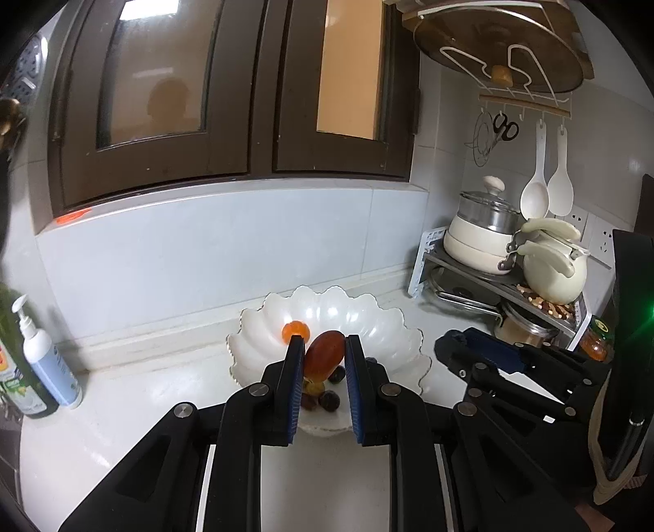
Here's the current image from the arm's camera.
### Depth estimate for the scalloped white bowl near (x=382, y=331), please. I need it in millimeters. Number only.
416

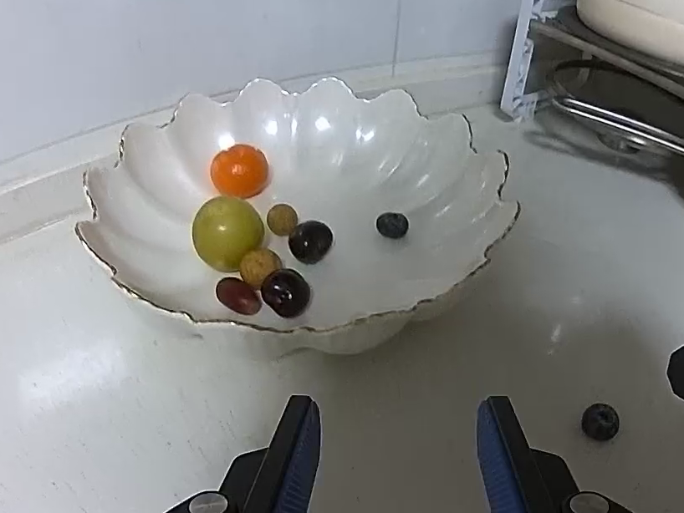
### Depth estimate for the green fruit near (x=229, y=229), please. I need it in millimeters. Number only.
308

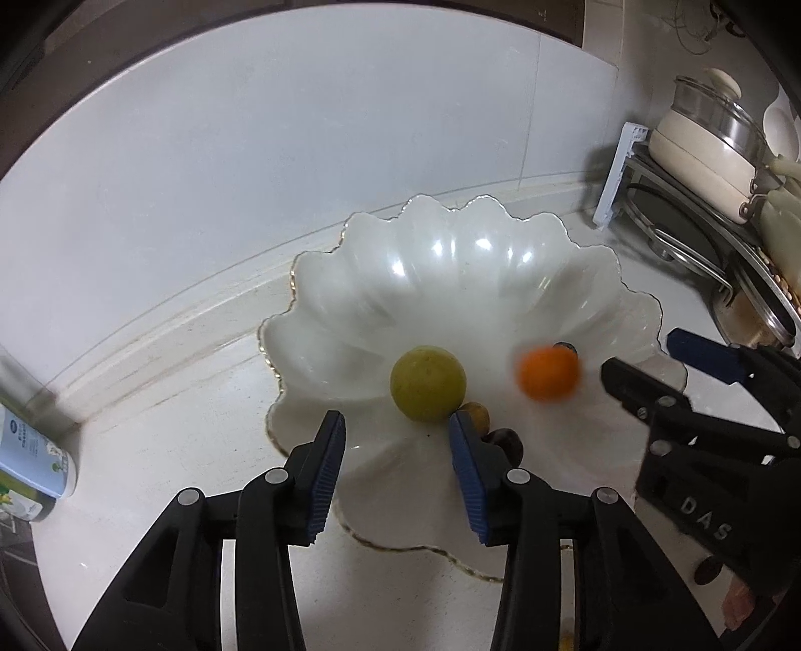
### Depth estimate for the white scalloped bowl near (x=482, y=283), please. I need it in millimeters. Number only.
270

